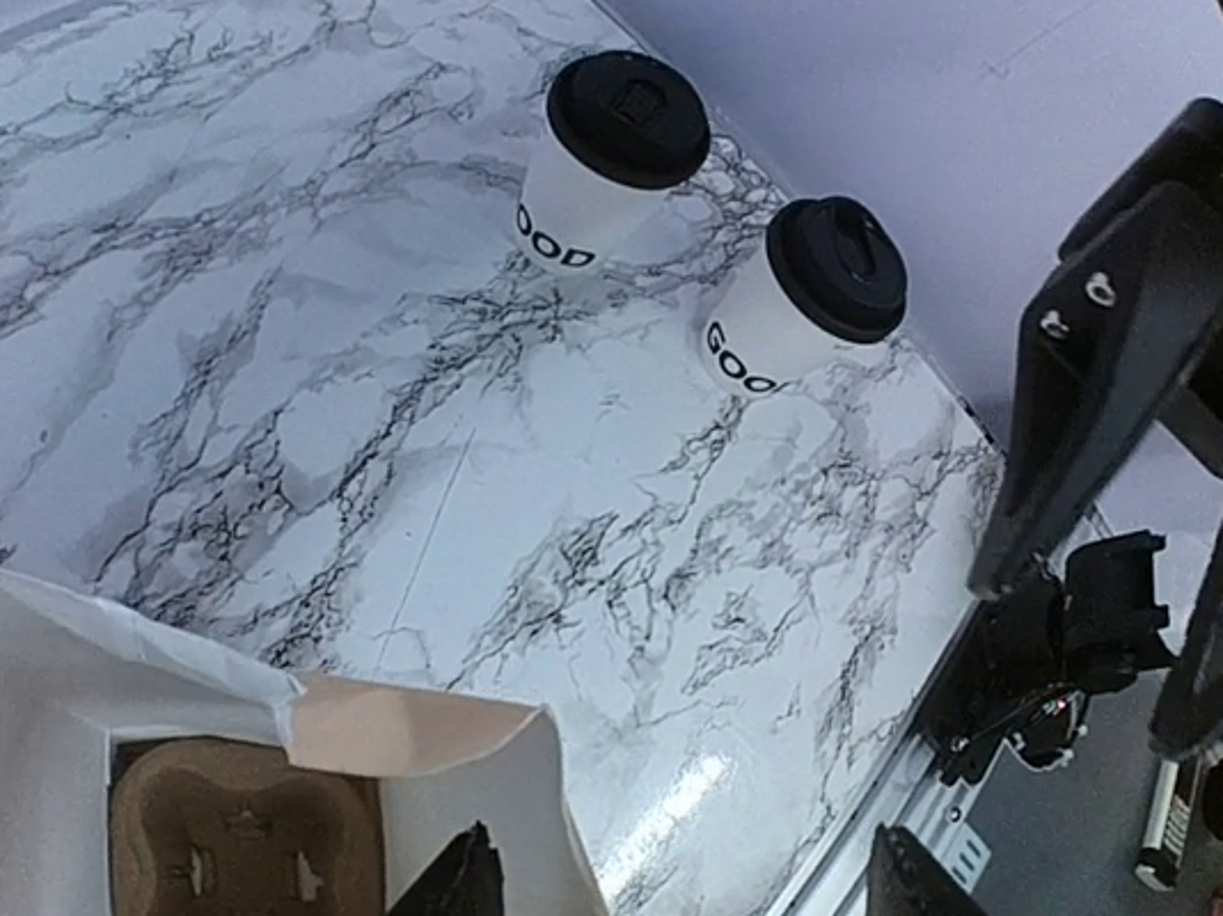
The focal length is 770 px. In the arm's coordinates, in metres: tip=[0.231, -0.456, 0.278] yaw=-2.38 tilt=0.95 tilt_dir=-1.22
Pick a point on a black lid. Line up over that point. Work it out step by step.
Black lid: pixel (624, 111)
Going straight down, the gripper lands at: (396, 805)
Error right in the image ≈ 0.048 m
Error up in the image ≈ 0.316 m
Image right, in the arm's axes = (cos(yaw), sin(yaw)) = (cos(-2.38), sin(-2.38)) = (-0.724, -0.690)
Image up, in the arm's axes = (-sin(yaw), cos(yaw)) = (0.690, -0.724)
Move = error right · image right + error up · image up = 0.048 · (-0.724, -0.690) + 0.316 · (0.690, -0.724) = (0.183, -0.262) m
Target = tip + move = (0.231, -0.456) + (0.183, -0.262) = (0.414, -0.718) m
Length of the move = √(0.183² + (-0.262)²) = 0.320 m
Lined up to begin with (within 0.02 m)? 0.320 ≥ 0.02, so no
